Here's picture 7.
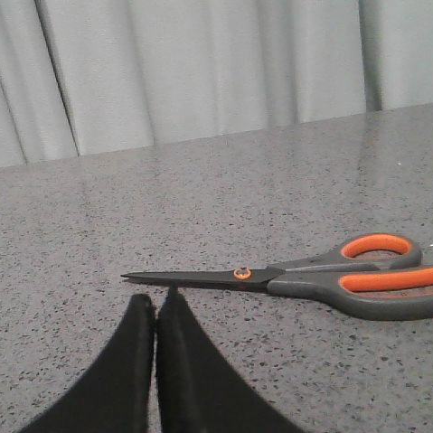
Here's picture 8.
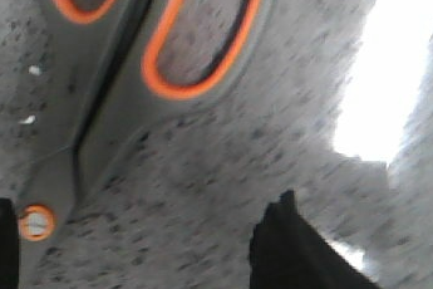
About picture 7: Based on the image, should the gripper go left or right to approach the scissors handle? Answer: right
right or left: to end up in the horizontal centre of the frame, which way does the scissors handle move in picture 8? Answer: right
